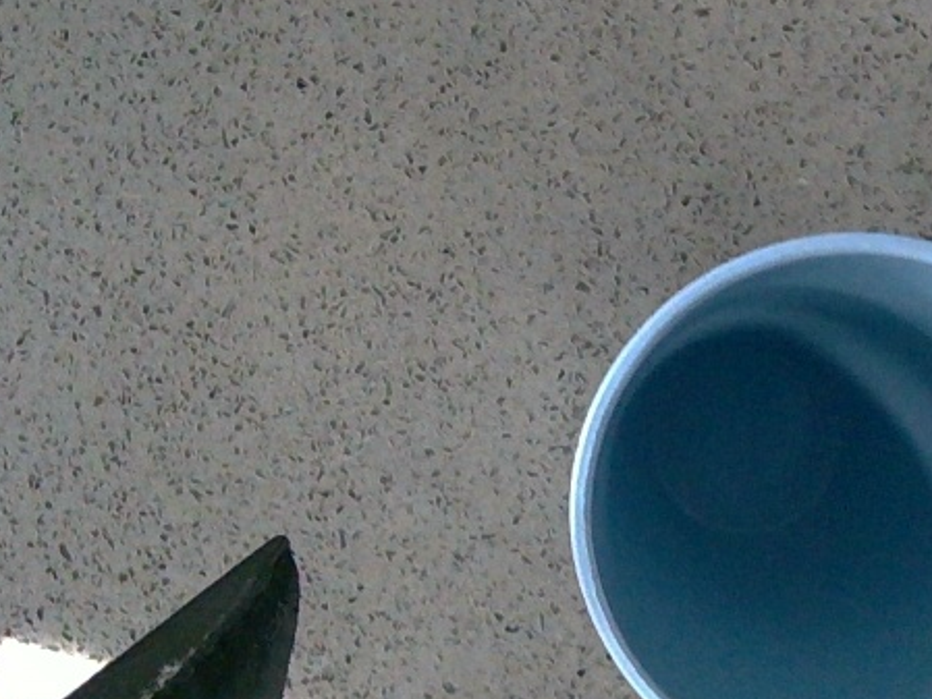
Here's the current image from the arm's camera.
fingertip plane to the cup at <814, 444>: 10.1 centimetres
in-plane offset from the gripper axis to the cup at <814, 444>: 5.9 centimetres right, 4.9 centimetres down
